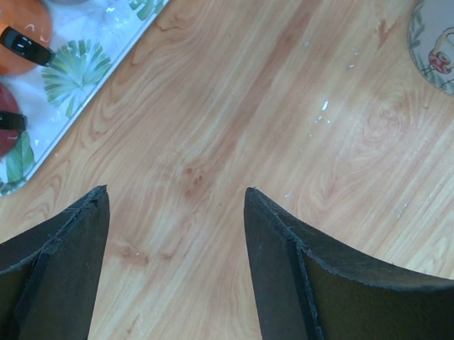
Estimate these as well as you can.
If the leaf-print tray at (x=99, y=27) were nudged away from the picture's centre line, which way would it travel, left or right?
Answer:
left
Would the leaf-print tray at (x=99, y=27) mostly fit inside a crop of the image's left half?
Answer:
yes
